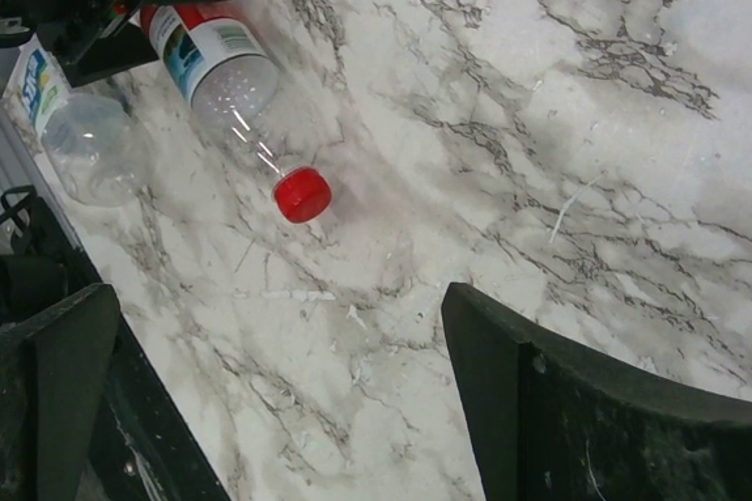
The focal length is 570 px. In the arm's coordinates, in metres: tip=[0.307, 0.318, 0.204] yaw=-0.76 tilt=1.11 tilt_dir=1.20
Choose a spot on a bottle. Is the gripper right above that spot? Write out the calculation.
Bottle: at (222, 69)
Where the gripper would land: (503, 284)
Error right in the image ≈ -0.147 m
Error up in the image ≈ 0.133 m
Image right, in the arm's axes = (cos(yaw), sin(yaw)) = (cos(-0.76), sin(-0.76)) = (0.725, -0.689)
Image up, in the arm's axes = (-sin(yaw), cos(yaw)) = (0.689, 0.725)
Move = error right * image right + error up * image up = -0.147 * (0.725, -0.689) + 0.133 * (0.689, 0.725) = (-0.015, 0.198) m
New position = tip + move = (0.307, 0.318) + (-0.015, 0.198) = (0.292, 0.516) m
Length of the move = sqrt((-0.015)^2 + 0.198^2) = 0.199 m
Lined up (within 0.02 m)? 0.199 >= 0.02, so no
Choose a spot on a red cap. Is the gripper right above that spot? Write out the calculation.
Red cap: at (304, 194)
Where the gripper would land: (503, 284)
Error right in the image ≈ -0.099 m
Error up in the image ≈ 0.053 m
Image right, in the arm's axes = (cos(yaw), sin(yaw)) = (cos(-0.76), sin(-0.76)) = (0.725, -0.689)
Image up, in the arm's axes = (-sin(yaw), cos(yaw)) = (0.689, 0.725)
Move = error right * image right + error up * image up = -0.099 * (0.725, -0.689) + 0.053 * (0.689, 0.725) = (-0.035, 0.107) m
New position = tip + move = (0.307, 0.318) + (-0.035, 0.107) = (0.272, 0.425) m
Length of the move = sqrt((-0.035)^2 + 0.107^2) = 0.113 m
Lined up (within 0.02 m)? 0.113 >= 0.02, so no
